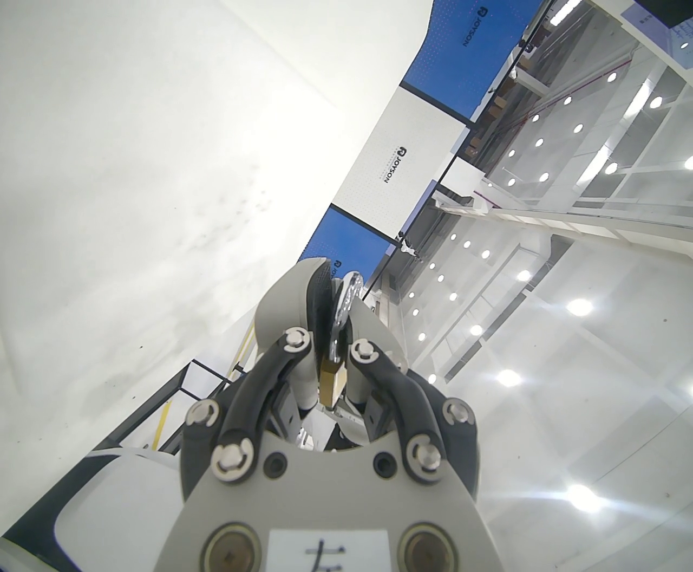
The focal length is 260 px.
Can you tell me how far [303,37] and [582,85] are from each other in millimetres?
11513

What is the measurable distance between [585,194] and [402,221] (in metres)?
6.934

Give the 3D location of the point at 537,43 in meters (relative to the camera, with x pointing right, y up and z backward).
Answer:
(7.314, 8.876, -8.410)

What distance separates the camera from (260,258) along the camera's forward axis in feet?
1.179

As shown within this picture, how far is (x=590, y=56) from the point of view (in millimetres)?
6730

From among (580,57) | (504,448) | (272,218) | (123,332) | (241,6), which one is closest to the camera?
(241,6)

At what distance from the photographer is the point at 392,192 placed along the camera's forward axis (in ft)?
10.254

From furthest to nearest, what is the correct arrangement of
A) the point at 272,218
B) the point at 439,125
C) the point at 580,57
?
the point at 580,57, the point at 439,125, the point at 272,218

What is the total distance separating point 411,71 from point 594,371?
7.314m

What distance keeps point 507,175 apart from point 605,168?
3.305m

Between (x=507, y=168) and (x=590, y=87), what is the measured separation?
3.174m

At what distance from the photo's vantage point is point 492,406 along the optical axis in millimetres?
7144

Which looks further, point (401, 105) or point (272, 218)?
point (401, 105)

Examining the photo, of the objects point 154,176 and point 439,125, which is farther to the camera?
point 439,125

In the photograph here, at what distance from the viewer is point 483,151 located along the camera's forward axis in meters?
10.431

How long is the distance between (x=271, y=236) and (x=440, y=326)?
10034mm

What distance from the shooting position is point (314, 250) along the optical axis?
3631 mm

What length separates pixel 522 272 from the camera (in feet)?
26.100

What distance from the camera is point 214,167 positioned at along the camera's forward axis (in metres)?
0.157

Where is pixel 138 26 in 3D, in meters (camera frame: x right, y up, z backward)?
(-0.066, 0.087, -0.076)

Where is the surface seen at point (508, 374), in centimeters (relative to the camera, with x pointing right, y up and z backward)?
(485.4, -246.7, -716.2)

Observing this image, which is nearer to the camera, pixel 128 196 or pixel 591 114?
pixel 128 196

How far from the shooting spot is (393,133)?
114.37 inches
